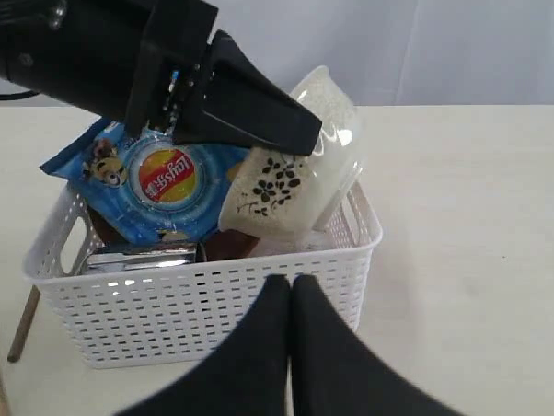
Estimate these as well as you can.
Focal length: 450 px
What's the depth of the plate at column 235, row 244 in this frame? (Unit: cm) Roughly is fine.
33 centimeters
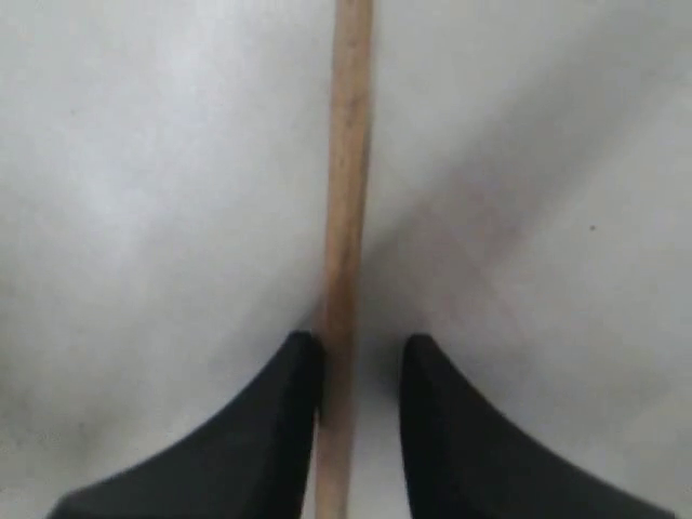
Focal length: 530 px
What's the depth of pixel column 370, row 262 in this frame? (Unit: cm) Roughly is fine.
11 centimeters
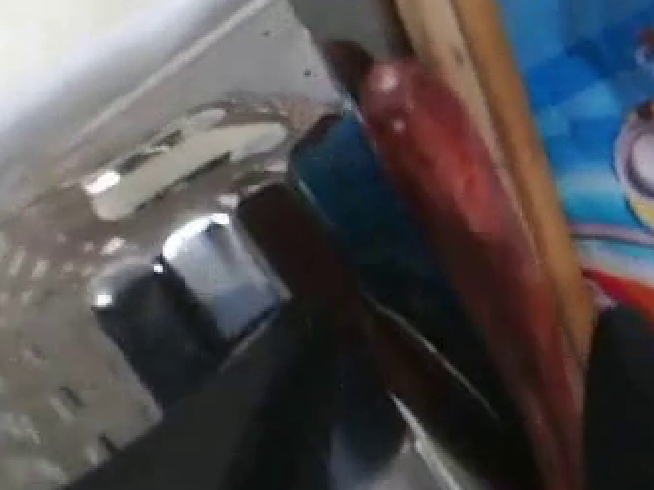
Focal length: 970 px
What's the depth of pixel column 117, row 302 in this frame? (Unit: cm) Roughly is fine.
12 centimeters
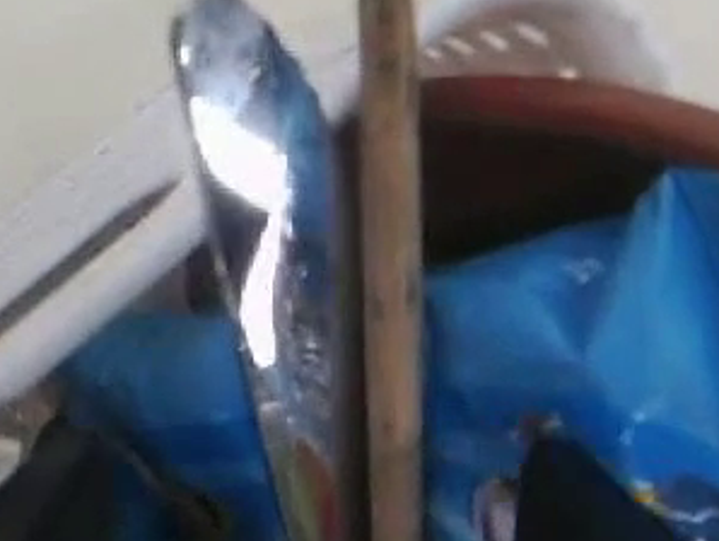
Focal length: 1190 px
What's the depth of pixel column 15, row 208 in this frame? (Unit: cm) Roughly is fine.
20 centimeters
